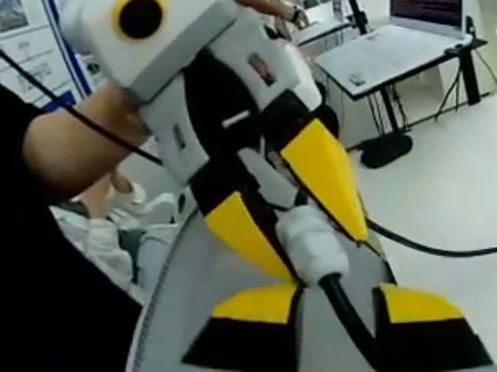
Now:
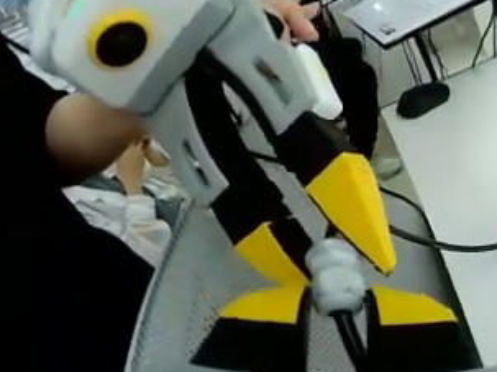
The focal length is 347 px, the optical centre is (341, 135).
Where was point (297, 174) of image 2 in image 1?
moved
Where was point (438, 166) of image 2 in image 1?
[399, 213]
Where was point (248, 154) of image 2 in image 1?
moved
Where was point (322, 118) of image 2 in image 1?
moved
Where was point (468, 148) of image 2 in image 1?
[428, 197]
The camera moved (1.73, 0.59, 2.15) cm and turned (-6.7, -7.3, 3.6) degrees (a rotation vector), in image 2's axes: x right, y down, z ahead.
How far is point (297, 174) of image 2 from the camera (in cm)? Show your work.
Match in image 1: it moved, so can't triangulate
Depth by eye: about 13.6 cm
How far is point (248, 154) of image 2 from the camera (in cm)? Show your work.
Match in image 1: it moved, so can't triangulate
Depth by eye: about 16.4 cm
